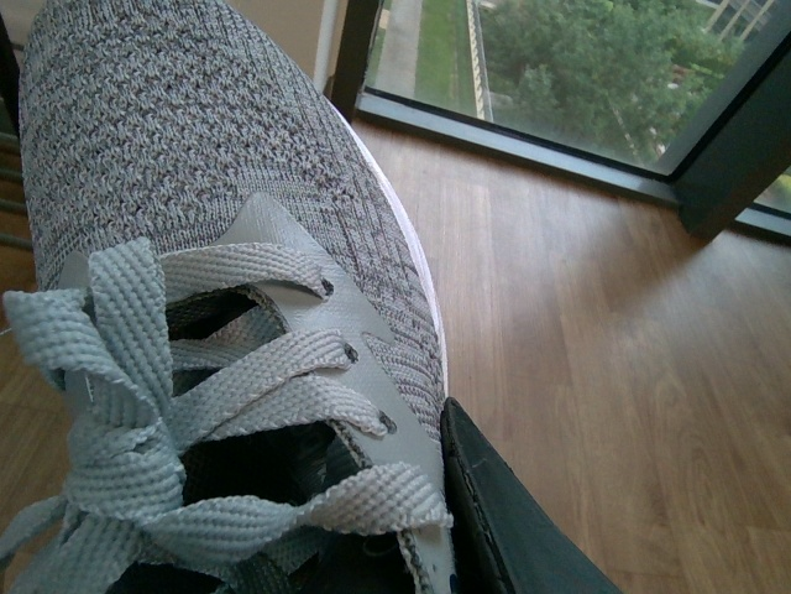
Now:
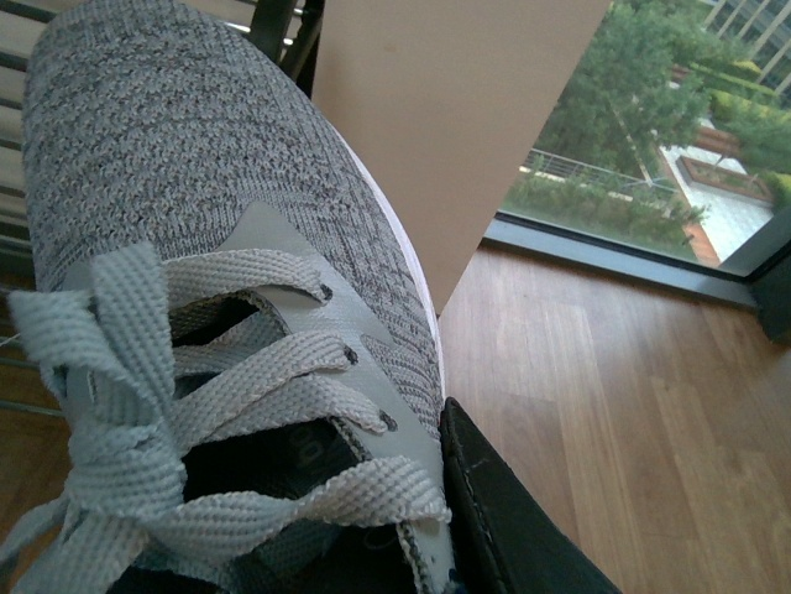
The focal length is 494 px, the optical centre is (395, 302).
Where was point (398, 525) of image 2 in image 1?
on the gripper
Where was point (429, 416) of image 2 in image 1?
on the gripper
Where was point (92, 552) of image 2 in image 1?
on the gripper
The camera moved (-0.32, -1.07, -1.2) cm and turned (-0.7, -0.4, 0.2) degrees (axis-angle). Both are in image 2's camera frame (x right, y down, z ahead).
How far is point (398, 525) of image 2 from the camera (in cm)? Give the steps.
Same point in image 1: it moves with the camera, so can't triangulate
Estimated depth ≈ 6.3 cm
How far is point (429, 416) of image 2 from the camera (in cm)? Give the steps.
Same point in image 1: it moves with the camera, so can't triangulate
Estimated depth ≈ 8.4 cm
